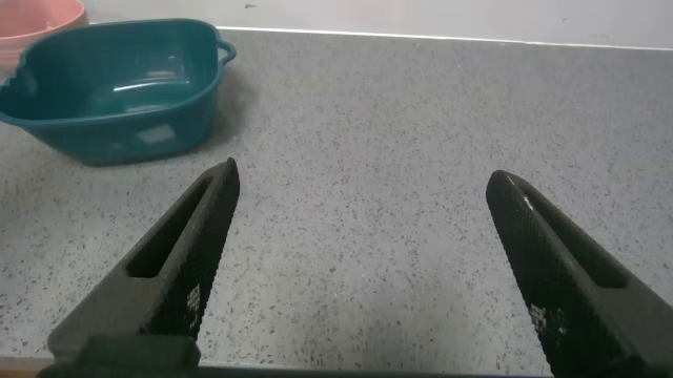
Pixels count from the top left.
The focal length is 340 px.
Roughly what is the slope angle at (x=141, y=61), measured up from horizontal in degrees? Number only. 72
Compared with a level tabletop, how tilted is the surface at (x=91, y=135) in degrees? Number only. 74
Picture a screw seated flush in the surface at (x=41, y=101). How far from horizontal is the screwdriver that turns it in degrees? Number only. 8
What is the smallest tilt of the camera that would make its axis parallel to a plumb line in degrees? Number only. 43
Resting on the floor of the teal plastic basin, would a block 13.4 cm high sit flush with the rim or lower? No.
